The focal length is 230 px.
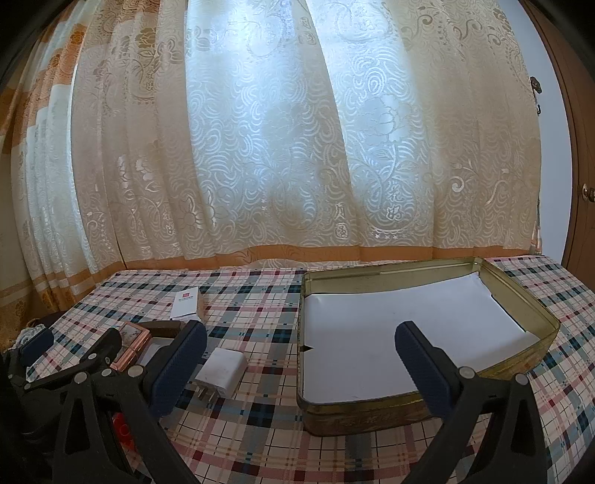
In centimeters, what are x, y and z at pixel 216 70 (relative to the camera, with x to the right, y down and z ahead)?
(-15.4, -34.3, 29.7)

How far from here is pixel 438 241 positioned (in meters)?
0.388

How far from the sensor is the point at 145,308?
33.3cm

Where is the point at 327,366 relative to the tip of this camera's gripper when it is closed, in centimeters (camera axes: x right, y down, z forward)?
(2.6, 7.1, 7.5)

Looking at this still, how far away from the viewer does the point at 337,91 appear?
30.0 centimetres

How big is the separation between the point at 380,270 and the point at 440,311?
0.342 ft

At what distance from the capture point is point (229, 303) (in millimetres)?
339

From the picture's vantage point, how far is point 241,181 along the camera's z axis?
0.401m

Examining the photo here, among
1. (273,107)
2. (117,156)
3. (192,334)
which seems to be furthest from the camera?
(117,156)

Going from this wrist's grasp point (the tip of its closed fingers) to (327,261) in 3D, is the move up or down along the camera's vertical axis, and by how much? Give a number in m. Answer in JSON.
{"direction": "up", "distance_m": 0.027}

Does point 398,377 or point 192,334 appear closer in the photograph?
point 192,334

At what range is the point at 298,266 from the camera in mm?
435

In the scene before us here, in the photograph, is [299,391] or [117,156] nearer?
[299,391]

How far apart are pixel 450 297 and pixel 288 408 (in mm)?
259

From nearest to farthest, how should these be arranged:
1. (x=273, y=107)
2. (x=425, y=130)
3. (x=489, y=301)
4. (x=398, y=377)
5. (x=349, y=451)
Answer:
(x=349, y=451)
(x=398, y=377)
(x=489, y=301)
(x=425, y=130)
(x=273, y=107)

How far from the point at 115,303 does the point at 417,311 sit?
21.04 inches

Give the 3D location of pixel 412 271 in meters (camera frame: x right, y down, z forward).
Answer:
(0.164, 0.022, 0.304)

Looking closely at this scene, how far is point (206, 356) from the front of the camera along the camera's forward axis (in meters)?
0.232

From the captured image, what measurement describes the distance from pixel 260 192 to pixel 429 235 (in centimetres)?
33.2

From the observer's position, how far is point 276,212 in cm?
42.5

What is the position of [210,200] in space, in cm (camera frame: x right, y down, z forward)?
(-16.7, -10.4, 39.5)

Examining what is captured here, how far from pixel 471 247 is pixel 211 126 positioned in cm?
55.4

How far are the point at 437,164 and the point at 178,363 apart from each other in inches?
17.31

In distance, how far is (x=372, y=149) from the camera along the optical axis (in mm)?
334

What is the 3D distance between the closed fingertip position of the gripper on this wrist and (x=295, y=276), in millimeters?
276

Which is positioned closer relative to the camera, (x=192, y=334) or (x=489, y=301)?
(x=192, y=334)

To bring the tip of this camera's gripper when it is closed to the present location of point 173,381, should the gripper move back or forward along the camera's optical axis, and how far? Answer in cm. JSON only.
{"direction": "back", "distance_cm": 6.5}
